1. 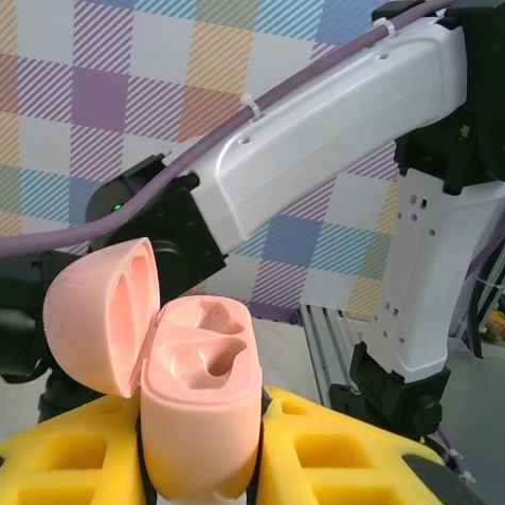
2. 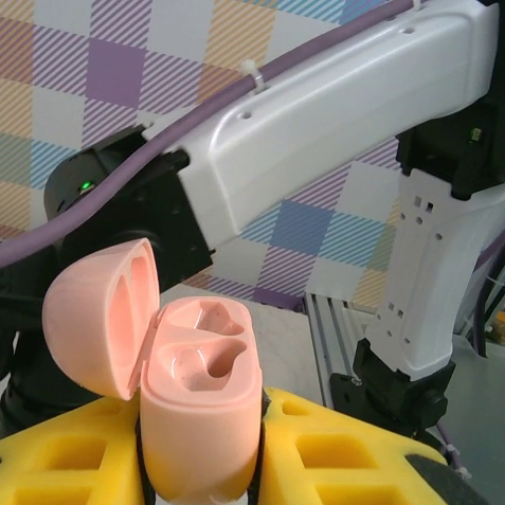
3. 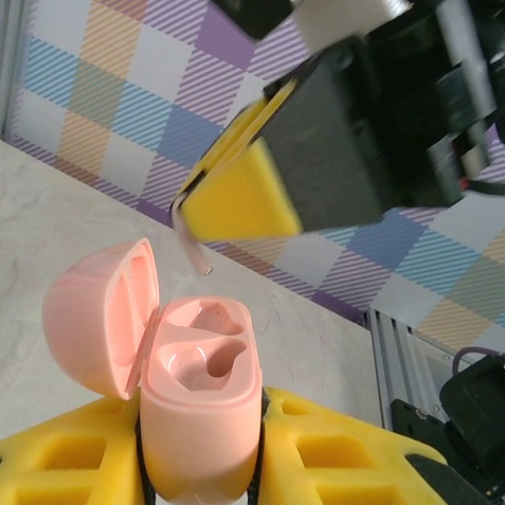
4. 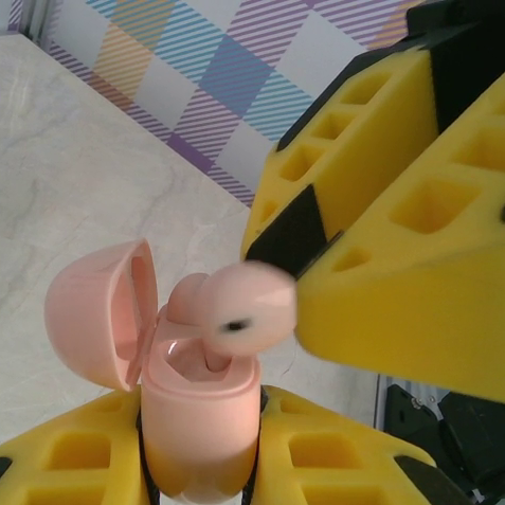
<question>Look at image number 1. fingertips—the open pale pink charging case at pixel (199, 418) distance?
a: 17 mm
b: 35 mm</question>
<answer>b</answer>
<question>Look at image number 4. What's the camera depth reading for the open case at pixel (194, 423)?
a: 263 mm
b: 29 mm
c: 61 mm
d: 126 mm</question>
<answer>c</answer>
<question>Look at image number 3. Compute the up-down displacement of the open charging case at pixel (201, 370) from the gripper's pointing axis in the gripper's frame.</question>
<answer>18 mm up</answer>
